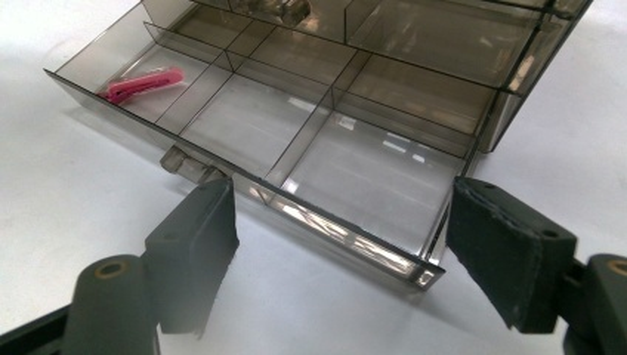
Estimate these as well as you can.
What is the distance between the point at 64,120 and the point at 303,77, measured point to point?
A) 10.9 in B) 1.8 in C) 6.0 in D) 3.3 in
C)
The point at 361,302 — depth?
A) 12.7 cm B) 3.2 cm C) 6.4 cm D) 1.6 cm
A)
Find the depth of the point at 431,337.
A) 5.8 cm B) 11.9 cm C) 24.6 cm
B)
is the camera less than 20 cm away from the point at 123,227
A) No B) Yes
B)
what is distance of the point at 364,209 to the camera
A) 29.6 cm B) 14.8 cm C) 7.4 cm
B)
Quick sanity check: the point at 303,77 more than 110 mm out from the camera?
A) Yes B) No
A)
